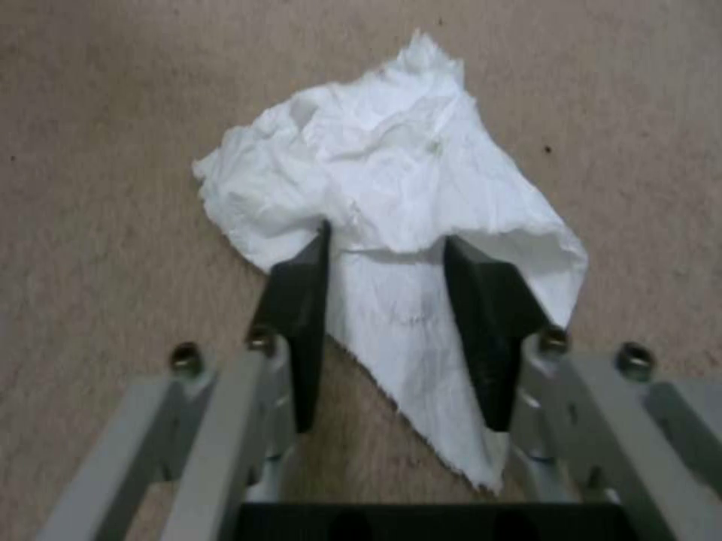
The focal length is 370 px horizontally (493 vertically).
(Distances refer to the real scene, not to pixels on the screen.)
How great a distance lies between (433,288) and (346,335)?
34mm

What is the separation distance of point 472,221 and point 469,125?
3.7 cm

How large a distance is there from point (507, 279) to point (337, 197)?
6.3 cm

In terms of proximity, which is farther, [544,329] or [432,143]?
[432,143]

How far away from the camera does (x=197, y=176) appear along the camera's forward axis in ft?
0.508

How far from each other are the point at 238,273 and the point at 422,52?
10.6cm

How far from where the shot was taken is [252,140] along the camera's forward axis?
0.476 feet

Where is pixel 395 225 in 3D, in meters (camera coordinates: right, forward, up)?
(0.012, 0.134, 0.013)

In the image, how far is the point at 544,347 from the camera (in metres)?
0.082

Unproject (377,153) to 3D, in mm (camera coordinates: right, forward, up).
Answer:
(6, 144, 35)

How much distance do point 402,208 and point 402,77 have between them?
0.050 m

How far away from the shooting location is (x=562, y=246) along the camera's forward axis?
0.436ft

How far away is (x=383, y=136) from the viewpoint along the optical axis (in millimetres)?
145

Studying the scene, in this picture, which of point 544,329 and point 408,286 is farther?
point 408,286

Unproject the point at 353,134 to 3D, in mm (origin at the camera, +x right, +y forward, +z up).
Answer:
(-3, 146, 41)

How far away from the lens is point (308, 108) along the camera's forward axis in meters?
0.151

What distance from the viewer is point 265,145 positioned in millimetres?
143

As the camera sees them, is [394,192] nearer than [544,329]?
No

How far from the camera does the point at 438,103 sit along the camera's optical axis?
6.00 inches

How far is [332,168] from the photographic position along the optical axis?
14.0cm
